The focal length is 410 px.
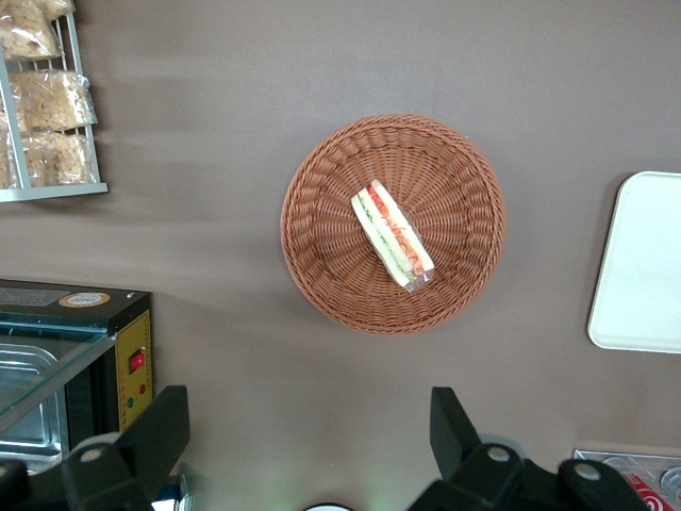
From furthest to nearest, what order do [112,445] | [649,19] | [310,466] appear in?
[310,466] → [649,19] → [112,445]

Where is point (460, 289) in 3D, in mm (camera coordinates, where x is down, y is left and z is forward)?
(39, -163, 574)

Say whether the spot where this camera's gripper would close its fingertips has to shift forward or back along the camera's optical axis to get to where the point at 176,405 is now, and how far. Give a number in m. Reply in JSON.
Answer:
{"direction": "back", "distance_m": 0.026}

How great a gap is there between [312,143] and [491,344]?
40.5 centimetres

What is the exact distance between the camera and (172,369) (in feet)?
2.16

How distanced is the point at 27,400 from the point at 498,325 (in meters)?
0.59

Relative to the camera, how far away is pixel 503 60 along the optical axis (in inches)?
21.32

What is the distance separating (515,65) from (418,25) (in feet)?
0.46

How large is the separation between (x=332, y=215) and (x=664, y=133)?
467 millimetres

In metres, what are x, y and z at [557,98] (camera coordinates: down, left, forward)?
(-0.219, -0.288, 0.552)

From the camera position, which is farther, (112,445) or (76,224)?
(76,224)

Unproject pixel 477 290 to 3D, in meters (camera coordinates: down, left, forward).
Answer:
(0.039, -0.181, 0.557)

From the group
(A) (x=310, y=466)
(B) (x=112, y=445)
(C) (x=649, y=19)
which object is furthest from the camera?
(A) (x=310, y=466)

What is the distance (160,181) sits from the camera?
0.59 meters

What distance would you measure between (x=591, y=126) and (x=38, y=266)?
0.82m

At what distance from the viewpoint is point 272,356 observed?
0.65 m

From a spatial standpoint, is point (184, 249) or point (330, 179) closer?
point (330, 179)

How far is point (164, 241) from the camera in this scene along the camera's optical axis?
0.61m

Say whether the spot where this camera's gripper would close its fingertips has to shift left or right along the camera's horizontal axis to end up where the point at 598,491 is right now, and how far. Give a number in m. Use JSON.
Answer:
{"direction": "right", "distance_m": 0.068}

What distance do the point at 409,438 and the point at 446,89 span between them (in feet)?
1.77

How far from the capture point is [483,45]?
0.54 metres

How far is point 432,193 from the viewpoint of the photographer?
56.8 centimetres

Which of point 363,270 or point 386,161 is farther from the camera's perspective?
point 363,270

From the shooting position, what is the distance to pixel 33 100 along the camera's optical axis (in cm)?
52.6

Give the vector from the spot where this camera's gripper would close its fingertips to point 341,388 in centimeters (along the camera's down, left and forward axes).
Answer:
(15.1, -0.8, 49.8)

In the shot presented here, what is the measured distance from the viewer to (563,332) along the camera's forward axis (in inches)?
24.87

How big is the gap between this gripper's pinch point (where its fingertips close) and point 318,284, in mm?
416
